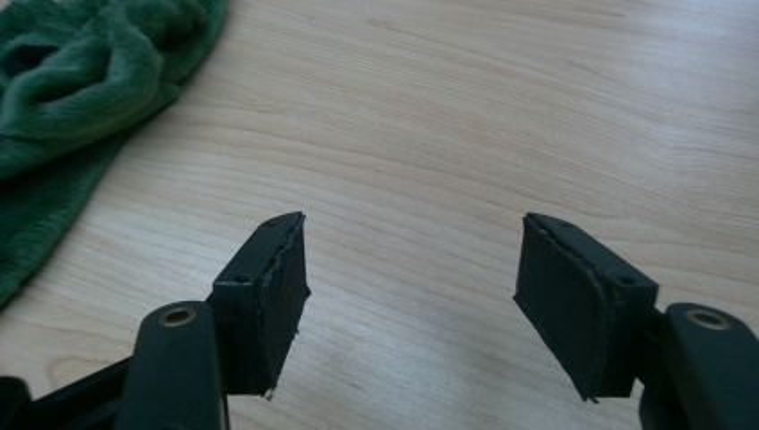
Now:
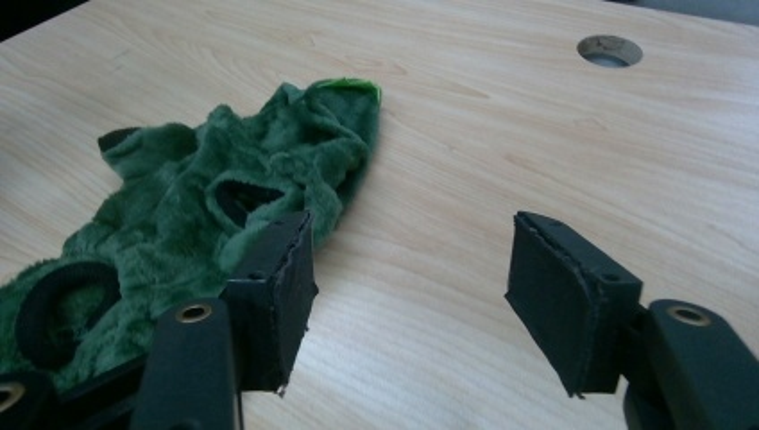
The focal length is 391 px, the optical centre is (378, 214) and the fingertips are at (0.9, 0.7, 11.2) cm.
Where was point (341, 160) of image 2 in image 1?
[156, 8]
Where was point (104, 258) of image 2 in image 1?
out of view
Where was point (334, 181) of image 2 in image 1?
[148, 29]
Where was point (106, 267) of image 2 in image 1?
out of view
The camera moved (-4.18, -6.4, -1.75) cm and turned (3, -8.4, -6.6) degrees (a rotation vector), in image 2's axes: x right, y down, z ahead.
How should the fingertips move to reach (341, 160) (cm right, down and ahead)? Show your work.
In image 1: (156, 8)
Lens distortion: small
With the camera's turn undone = (156, 8) rotated by (-3, 8.4, 6.6) degrees = (252, 27)
Parallax in y = 27 - 160 = -133 px
Pixels from centre = 27 - 214 = -187 px
Depth = (focal length * move down - pixels from centre * move ahead) / parallax = (391 * (-6.4) - (-187) * (-1.75)) / (-133) = (-2502.4 - 327.25) / (-133) = -2829.65 / (-133) = 21.3 cm
Right of the camera = (x - centre x) * depth / focal length = (341 - 378) * 21.3 / 391 = -2.0 cm
Down from the camera = (y - centre y) * depth / focal length = (160 - 214) * 21.3 / 391 = -2.9 cm
From the fingertips = (right, down, depth) - fingertips = (-2.0, -2.9, 21.3) - (0.9, 0.7, 11.2) = (-2.9, -3.6, 10.1) cm
Between the fingers? no
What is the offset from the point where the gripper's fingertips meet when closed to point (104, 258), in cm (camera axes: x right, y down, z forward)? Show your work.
In image 1: out of view, so can't triangulate
Estimated depth ~ 19.9 cm
Right of the camera ~ -14.1 cm
Down from the camera ~ 2.3 cm
From the fingertips = (right, down, depth) - fingertips = (-14.1, 2.3, 19.9) - (0.9, 0.7, 11.2) = (-15.0, 1.6, 8.7) cm
Between the fingers? no
